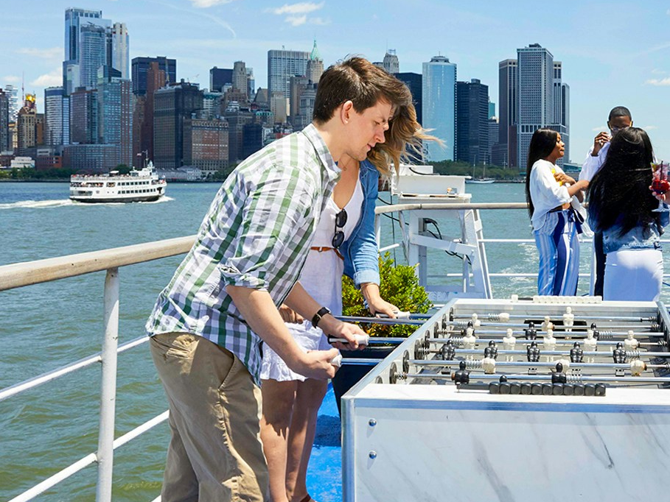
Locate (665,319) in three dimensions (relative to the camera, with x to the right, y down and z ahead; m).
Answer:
(1.02, 0.21, 2.75)

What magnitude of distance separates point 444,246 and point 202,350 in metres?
6.25

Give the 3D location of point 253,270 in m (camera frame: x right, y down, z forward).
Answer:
(-0.18, 0.04, 2.02)

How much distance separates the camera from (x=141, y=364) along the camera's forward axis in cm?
1622

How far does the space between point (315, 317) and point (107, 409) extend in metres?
0.63

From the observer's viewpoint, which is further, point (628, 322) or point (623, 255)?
point (623, 255)

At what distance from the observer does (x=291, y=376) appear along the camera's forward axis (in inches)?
118

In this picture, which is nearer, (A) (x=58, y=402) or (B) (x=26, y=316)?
(A) (x=58, y=402)

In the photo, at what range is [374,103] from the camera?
2415mm

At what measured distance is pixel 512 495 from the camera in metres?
1.64

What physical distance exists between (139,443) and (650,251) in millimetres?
7896

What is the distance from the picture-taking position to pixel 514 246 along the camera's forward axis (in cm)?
3659

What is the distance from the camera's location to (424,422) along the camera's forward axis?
1662 mm

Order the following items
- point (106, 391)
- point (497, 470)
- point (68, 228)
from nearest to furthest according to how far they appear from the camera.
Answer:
point (497, 470) → point (106, 391) → point (68, 228)

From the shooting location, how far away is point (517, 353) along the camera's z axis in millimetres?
2343

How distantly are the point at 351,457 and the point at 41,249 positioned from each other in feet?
126

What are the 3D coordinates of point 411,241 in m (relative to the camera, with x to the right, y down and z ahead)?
(0.72, -0.09, 8.48)

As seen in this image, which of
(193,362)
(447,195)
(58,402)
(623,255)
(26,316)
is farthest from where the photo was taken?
(26,316)

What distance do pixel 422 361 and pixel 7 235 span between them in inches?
1831

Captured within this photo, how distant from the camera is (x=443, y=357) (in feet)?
7.39

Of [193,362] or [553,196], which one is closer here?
[193,362]

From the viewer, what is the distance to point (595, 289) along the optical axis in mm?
6196

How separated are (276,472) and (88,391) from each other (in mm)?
12680
